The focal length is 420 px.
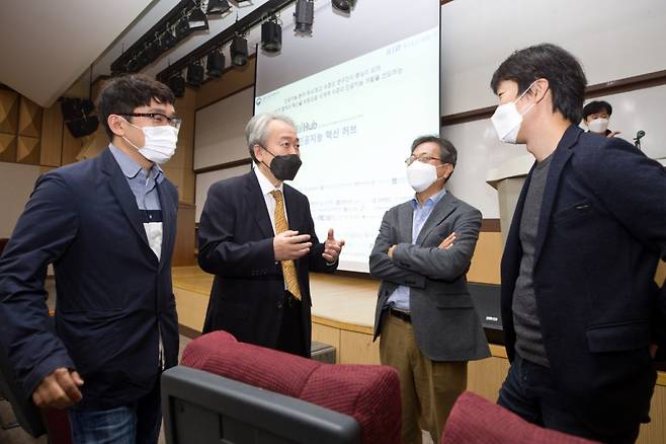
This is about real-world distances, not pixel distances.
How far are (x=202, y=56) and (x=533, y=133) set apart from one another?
545cm

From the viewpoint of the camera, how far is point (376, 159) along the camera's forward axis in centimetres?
345

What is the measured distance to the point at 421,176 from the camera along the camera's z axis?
1.79m

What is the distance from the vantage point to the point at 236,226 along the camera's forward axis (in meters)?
1.49

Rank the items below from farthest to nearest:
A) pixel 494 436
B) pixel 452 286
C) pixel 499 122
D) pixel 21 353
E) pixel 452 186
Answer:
pixel 452 186 → pixel 452 286 → pixel 499 122 → pixel 21 353 → pixel 494 436

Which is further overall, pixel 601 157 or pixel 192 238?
pixel 192 238

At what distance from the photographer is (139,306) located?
3.56ft

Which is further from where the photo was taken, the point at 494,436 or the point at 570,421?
the point at 570,421

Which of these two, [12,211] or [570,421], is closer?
[570,421]

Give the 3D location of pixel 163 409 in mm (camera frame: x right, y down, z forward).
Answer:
(-270, 298, 662)

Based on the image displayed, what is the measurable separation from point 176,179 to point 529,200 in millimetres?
6567

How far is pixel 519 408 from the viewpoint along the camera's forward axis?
1049 mm

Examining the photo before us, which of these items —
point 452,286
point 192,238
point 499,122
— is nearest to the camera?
point 499,122

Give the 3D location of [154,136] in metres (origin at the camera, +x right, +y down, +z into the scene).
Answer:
(-0.54, -0.26, 1.26)

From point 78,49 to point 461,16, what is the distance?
150 inches

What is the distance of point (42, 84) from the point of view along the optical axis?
222 inches

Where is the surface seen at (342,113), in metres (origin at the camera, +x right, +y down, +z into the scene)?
(0.09, -0.98, 3.76)

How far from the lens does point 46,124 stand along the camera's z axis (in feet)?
22.6

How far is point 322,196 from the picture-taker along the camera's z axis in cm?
390

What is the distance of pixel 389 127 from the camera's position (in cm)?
337

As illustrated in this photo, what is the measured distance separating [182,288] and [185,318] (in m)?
0.29

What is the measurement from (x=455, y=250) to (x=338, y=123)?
2471 millimetres

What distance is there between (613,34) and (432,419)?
2757 mm
